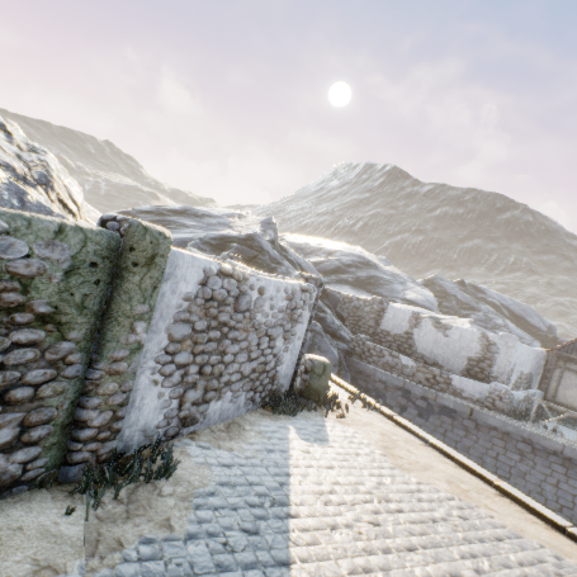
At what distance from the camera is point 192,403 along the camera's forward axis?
268 inches

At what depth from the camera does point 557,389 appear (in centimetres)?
2004

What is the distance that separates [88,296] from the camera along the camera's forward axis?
4.48 metres

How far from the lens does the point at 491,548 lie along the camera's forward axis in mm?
6131

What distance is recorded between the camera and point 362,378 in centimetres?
1951

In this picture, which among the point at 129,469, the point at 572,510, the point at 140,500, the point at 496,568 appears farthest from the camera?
the point at 572,510

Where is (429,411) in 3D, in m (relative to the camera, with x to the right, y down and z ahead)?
(6.04, 5.30, 17.53)

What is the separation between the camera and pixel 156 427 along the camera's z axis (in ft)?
20.2

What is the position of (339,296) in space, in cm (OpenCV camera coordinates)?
(277, 44, 2233)

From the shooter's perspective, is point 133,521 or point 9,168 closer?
point 133,521

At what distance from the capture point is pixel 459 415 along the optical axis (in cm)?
1690

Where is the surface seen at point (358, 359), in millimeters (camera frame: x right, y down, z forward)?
(3404, 3502, 19946)

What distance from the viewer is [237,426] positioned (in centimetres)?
784

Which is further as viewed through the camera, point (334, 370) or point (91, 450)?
point (334, 370)

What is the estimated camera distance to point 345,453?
808 cm

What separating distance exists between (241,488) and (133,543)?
1849 mm

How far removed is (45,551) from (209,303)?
12.1ft

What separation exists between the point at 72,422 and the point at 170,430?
1.94 meters

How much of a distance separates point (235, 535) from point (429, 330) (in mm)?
16175

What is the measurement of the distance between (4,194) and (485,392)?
56.4ft

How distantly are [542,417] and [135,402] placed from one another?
60.4ft

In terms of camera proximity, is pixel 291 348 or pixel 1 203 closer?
pixel 1 203

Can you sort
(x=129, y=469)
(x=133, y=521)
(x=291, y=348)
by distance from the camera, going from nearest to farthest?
(x=133, y=521)
(x=129, y=469)
(x=291, y=348)
